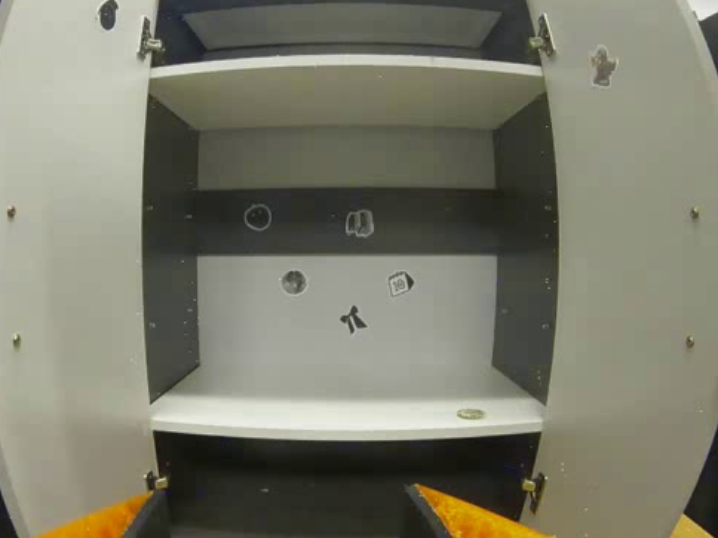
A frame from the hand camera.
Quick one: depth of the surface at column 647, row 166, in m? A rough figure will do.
The depth is 0.34 meters.
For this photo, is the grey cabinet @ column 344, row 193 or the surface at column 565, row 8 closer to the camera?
Closer: the surface at column 565, row 8
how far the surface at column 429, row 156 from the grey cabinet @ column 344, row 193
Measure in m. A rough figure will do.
It comes to 0.16 meters.
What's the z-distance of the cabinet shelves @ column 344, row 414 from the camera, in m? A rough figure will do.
That's 0.57 meters.
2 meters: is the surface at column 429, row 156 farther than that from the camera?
no
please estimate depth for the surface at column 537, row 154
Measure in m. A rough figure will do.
Estimated at 0.59 meters.
